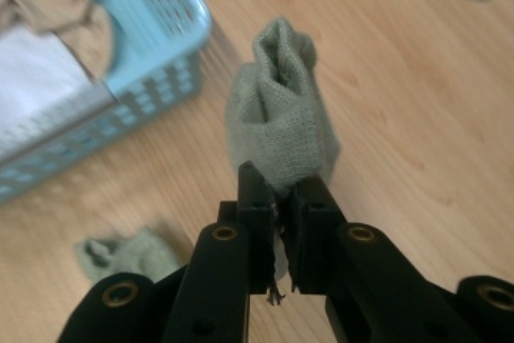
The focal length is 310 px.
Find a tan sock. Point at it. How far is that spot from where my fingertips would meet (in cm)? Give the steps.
Where the fingertips would meet: pixel (268, 189), depth ≈ 11.2 cm
Tan sock: pixel (87, 37), depth ≈ 23.2 cm
Ahead = object depth − fingertip depth = 23.2 − 11.2 = 12.0 cm
Right of the fingertips ≈ -12.6 cm
Down from the fingertips ≈ -10.7 cm
Total distance = √(ahead² + right² + down²) = √(12.0² + (-12.6)² + (-10.7)²) = 20.4 cm
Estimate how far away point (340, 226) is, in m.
0.07
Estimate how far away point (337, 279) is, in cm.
7.3
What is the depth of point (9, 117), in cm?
20.0
